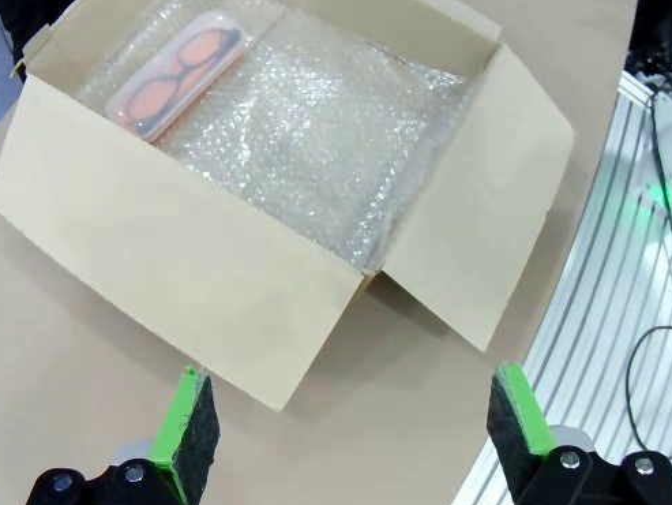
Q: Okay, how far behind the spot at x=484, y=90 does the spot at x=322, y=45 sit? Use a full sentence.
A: Taking the spot at x=484, y=90 as the reference, the spot at x=322, y=45 is farther away by 11.0 cm.
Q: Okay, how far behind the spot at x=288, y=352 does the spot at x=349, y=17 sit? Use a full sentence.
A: Taking the spot at x=288, y=352 as the reference, the spot at x=349, y=17 is farther away by 12.3 cm.
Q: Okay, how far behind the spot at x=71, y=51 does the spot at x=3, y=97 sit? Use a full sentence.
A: Taking the spot at x=71, y=51 as the reference, the spot at x=3, y=97 is farther away by 100.5 cm.
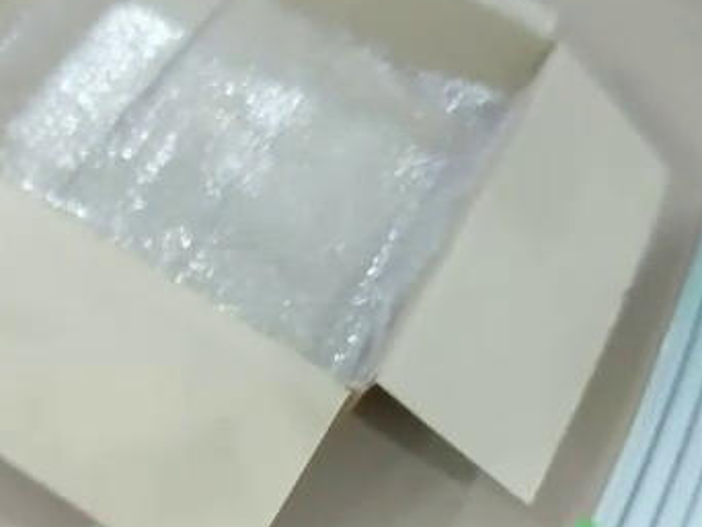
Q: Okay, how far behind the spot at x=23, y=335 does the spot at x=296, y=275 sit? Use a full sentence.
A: Taking the spot at x=23, y=335 as the reference, the spot at x=296, y=275 is farther away by 10.0 cm.
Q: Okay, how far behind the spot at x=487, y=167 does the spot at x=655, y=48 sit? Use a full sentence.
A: Taking the spot at x=487, y=167 as the reference, the spot at x=655, y=48 is farther away by 20.3 cm.
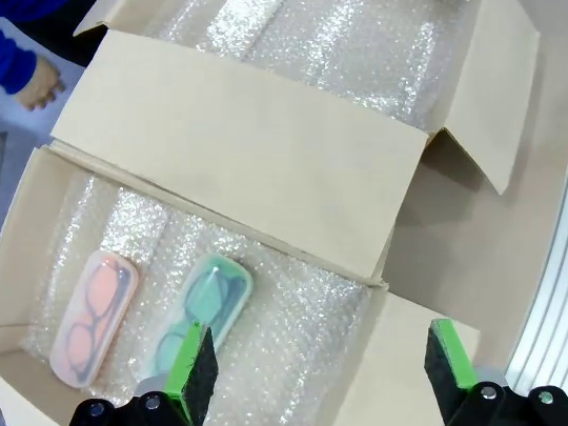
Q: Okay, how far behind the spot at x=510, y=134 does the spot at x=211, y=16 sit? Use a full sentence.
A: Taking the spot at x=510, y=134 as the reference, the spot at x=211, y=16 is farther away by 9.5 cm.
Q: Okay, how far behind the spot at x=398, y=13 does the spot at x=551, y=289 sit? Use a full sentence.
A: Taking the spot at x=398, y=13 as the reference, the spot at x=551, y=289 is farther away by 6.4 cm.
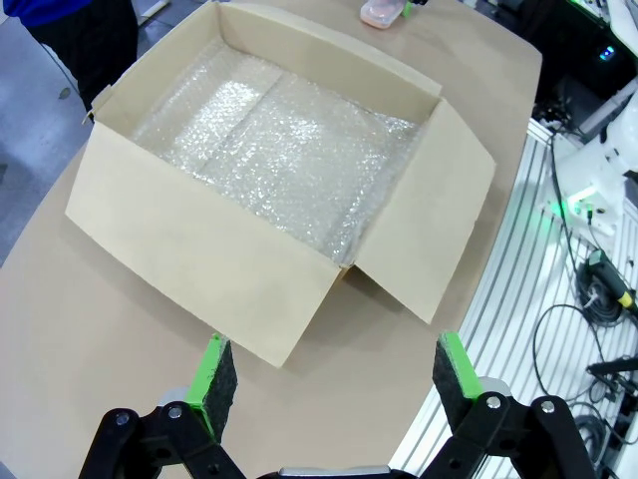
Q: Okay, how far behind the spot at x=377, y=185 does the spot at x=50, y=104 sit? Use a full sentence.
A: Taking the spot at x=377, y=185 as the reference, the spot at x=50, y=104 is farther away by 102.5 cm.
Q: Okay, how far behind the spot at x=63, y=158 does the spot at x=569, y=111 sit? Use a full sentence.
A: Taking the spot at x=63, y=158 as the reference, the spot at x=569, y=111 is farther away by 35.6 cm.
